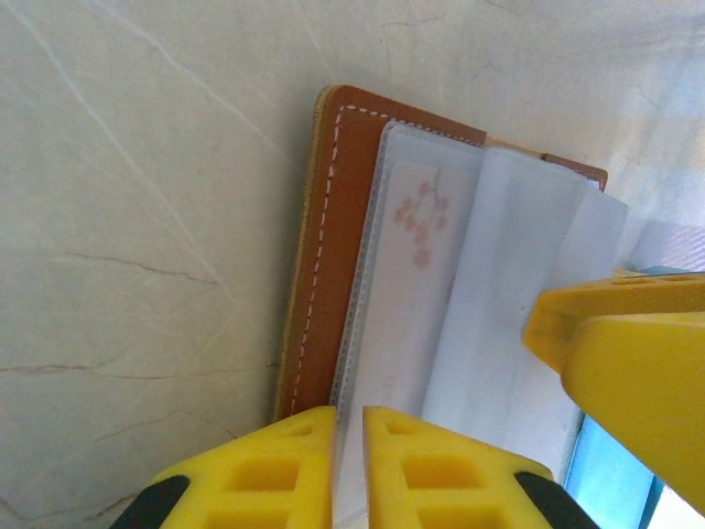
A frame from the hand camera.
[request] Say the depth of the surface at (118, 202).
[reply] Roughly 62 millimeters.
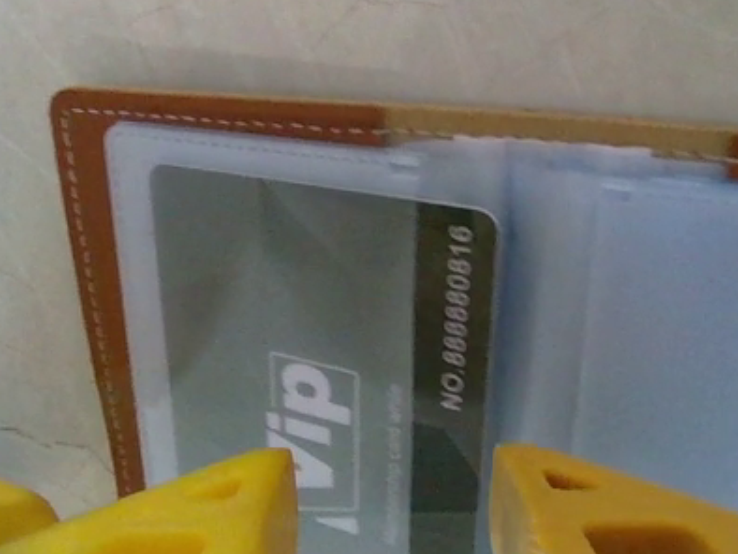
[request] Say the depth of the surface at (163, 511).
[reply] Roughly 76 millimeters.
